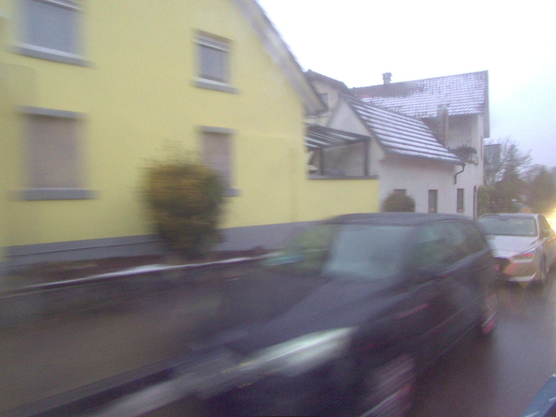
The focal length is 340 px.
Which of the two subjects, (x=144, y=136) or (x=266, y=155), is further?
(x=266, y=155)

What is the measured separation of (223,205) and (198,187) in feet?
2.66

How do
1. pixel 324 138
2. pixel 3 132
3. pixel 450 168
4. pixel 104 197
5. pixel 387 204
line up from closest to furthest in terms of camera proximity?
pixel 3 132 < pixel 104 197 < pixel 387 204 < pixel 324 138 < pixel 450 168

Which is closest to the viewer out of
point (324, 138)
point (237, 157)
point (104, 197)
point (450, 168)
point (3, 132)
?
point (3, 132)

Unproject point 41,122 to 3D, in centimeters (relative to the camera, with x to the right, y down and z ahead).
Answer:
(-456, -161, 678)

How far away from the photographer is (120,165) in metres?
7.67

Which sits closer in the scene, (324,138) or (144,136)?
(144,136)

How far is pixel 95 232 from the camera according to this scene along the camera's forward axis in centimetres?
743

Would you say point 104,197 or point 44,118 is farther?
point 104,197

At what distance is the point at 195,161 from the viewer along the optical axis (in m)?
7.59

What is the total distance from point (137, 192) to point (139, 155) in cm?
80

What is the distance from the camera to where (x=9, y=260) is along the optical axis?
6.57 metres

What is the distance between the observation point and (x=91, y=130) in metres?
7.31

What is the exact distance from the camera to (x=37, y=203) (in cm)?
680

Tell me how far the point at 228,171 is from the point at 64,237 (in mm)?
3945

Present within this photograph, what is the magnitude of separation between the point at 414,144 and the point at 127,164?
34.4 ft

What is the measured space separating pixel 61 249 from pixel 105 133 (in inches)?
97.1

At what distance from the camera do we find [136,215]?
7906 mm

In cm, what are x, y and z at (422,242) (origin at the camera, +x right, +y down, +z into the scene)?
(164, 37, 386)

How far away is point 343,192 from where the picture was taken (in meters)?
11.4

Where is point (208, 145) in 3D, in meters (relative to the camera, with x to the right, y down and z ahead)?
(-1.76, -1.54, 8.83)

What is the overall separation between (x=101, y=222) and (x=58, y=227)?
2.52 ft

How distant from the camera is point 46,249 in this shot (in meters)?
6.90
